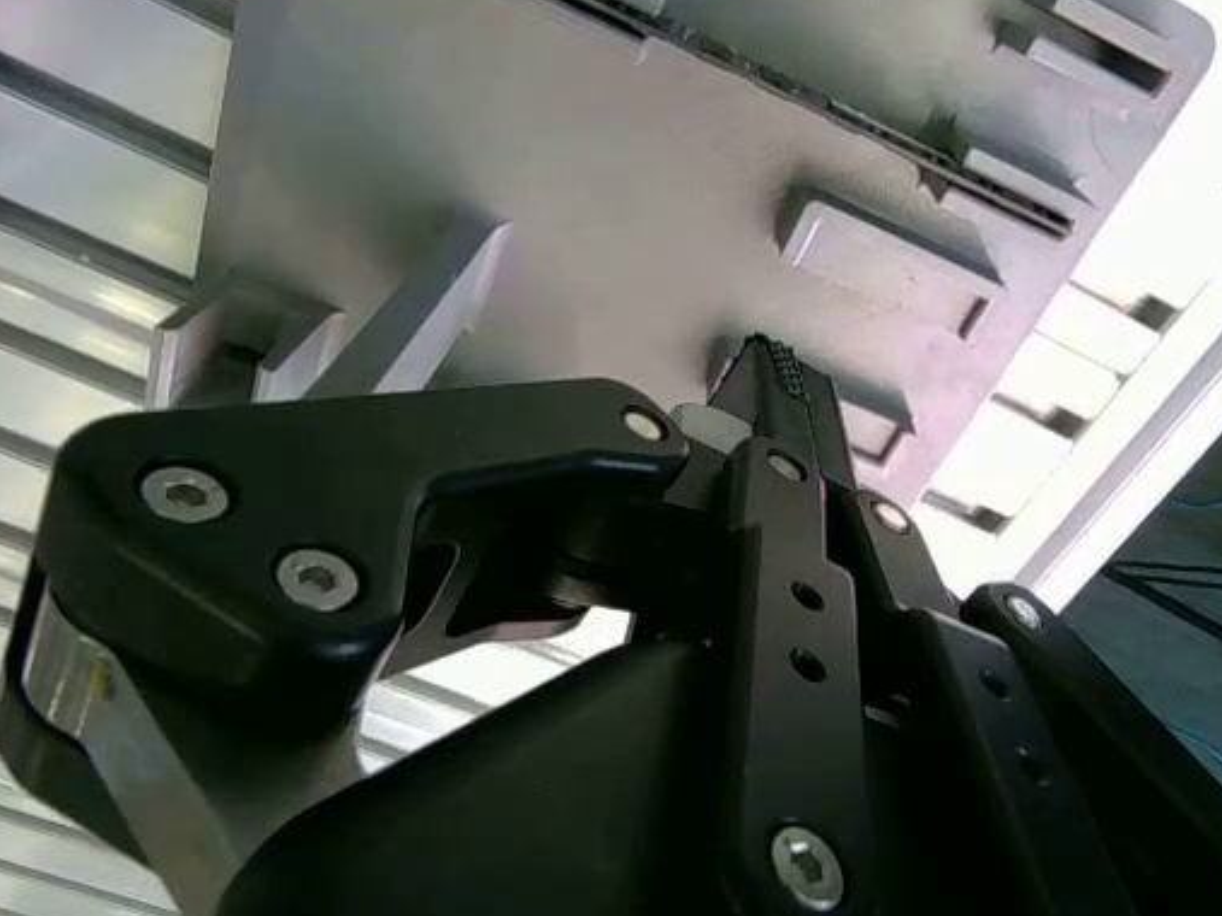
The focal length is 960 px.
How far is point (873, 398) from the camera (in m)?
0.273
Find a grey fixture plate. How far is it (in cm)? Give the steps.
Pixel: (408, 85)
Endpoints: (240, 21), (1091, 236)
Size in the image = sqrt((1091 - 240)^2 + (236 - 21)^2) = 878 px
Real size ≈ 21.9 cm
Depth = focal length * real size / size in the image = 960 * 21.9 / 878 = 23.9 cm
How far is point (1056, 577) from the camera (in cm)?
31.3
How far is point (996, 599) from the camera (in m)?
0.123
